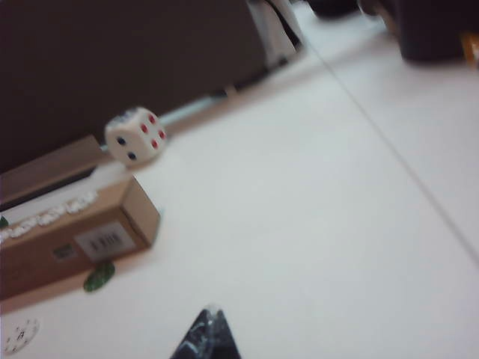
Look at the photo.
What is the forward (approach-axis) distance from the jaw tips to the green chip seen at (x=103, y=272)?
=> 216 mm along the approach axis.
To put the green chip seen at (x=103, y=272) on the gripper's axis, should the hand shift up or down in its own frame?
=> Move down.
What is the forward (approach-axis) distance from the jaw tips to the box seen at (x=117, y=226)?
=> 236 mm along the approach axis.
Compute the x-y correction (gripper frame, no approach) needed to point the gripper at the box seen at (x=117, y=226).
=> Shift 139 mm left and 166 mm down.
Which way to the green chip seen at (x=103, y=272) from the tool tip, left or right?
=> Left, judging by the image.
